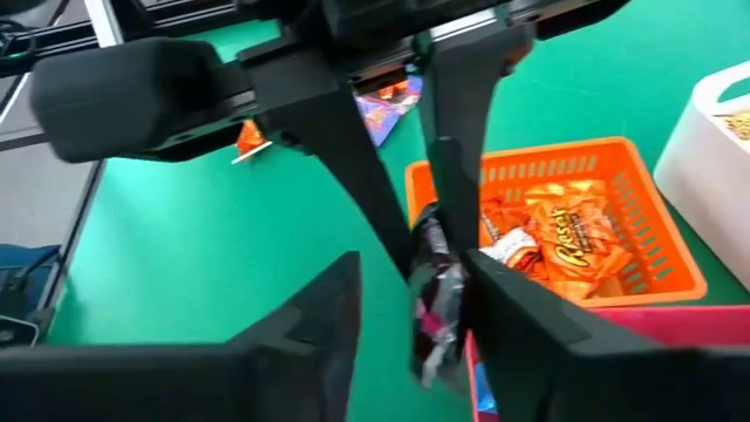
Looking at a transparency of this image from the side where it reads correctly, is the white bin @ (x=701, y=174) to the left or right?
Right.
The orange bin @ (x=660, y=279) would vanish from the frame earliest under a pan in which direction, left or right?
Left.
